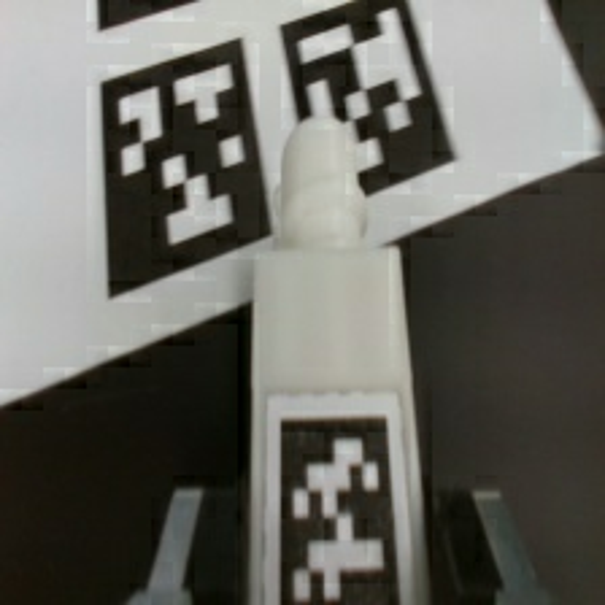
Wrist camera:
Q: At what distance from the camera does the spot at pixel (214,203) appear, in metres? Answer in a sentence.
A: Relative to the camera, the spot at pixel (214,203) sits at a depth of 0.131 m.
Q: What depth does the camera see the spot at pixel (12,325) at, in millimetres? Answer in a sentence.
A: In this image, the depth of the spot at pixel (12,325) is roughly 118 mm.
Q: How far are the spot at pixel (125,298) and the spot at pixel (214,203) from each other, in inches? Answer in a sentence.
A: From the spot at pixel (125,298) to the spot at pixel (214,203) it is 1.2 in.
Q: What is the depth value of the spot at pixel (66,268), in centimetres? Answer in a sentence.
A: The spot at pixel (66,268) lies at roughly 12.4 cm from the camera.
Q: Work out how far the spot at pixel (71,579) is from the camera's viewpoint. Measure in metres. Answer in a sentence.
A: The camera is separated from the spot at pixel (71,579) by 0.101 m.
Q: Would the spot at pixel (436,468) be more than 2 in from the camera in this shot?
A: Yep.
